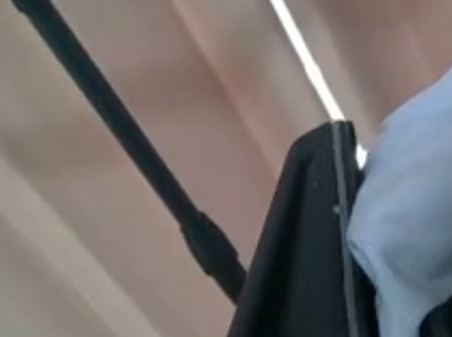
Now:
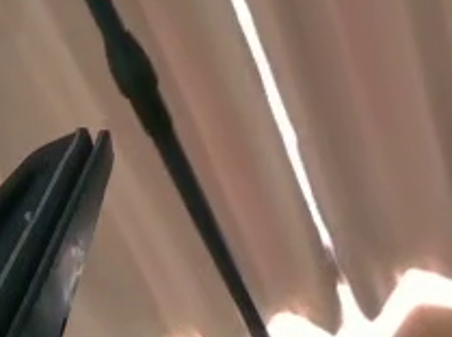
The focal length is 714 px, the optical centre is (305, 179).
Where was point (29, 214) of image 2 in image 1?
on the gripper
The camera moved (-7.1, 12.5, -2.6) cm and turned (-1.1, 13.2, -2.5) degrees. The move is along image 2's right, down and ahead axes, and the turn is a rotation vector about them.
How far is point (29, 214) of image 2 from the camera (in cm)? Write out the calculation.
Same point in image 1: it moves with the camera, so can't triangulate
Depth by eye ≈ 10.7 cm
